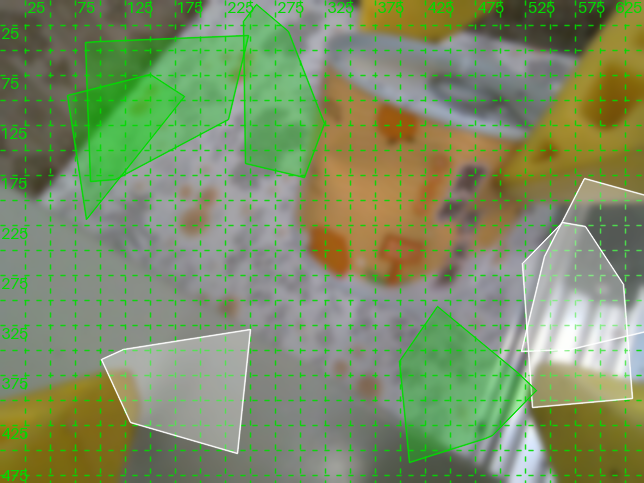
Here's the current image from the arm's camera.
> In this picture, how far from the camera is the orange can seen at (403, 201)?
98 mm
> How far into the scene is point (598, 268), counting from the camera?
441 mm
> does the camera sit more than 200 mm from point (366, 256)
no
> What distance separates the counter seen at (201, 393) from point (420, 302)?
71 mm
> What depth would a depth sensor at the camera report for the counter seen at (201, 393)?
117 mm
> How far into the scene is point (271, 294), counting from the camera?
499 mm
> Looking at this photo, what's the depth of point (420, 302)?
119 mm
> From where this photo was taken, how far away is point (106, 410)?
83 mm
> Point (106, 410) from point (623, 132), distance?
118 mm
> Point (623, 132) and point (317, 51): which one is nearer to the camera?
point (623, 132)
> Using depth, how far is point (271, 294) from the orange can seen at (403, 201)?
418 mm
